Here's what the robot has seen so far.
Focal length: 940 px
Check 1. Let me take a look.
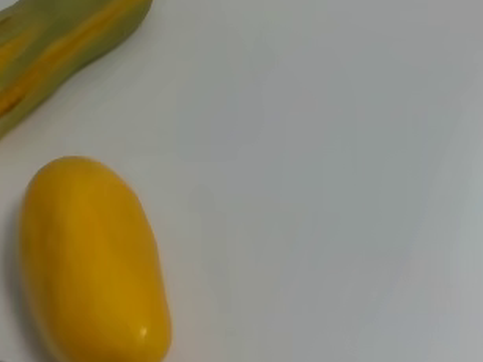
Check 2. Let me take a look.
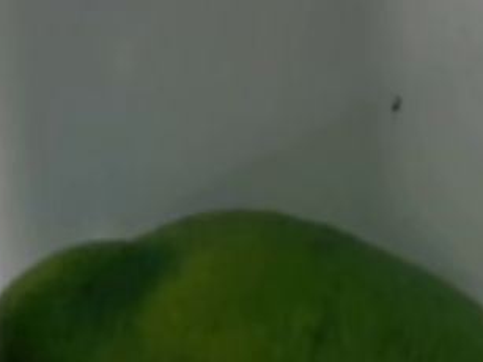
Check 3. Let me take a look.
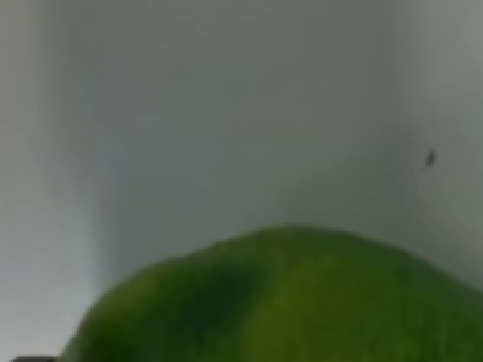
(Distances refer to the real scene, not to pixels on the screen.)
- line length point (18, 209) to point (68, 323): 1.8 cm.
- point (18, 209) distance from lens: 13.1 cm.
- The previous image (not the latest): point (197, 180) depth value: 12.4 cm.
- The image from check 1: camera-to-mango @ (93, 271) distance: 38.7 cm.
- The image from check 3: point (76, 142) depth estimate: 12.7 cm.
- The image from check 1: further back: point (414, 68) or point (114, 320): Point (414, 68).
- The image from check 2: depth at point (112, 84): 12.1 cm.
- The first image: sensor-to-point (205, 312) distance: 41.5 cm.
